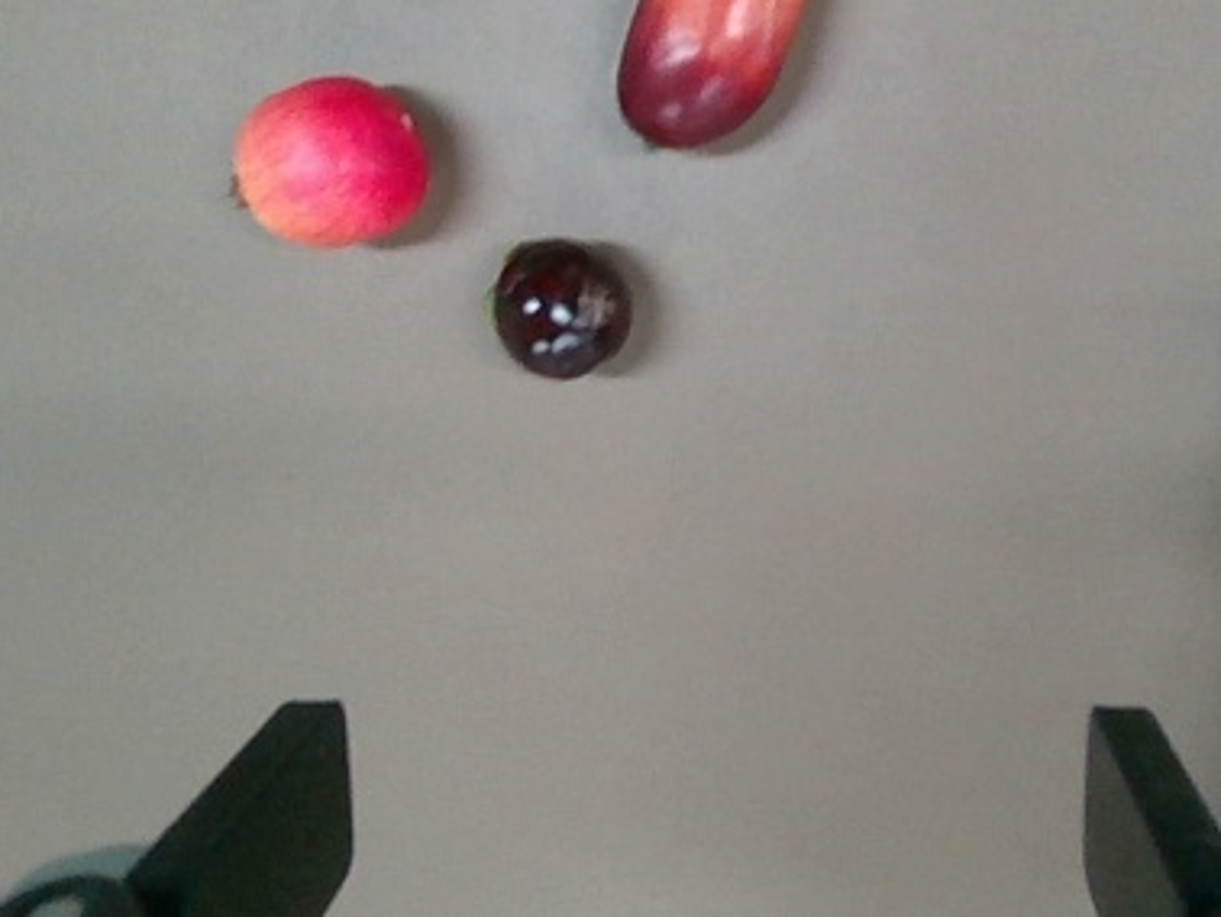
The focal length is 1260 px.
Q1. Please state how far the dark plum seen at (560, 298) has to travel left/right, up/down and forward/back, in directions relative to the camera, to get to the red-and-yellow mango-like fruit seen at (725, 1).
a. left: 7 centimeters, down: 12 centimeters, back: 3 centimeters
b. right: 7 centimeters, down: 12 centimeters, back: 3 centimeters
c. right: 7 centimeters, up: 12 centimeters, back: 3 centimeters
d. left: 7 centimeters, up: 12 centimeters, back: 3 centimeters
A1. c. right: 7 centimeters, up: 12 centimeters, back: 3 centimeters

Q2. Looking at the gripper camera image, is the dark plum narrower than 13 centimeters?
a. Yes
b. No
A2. a. Yes

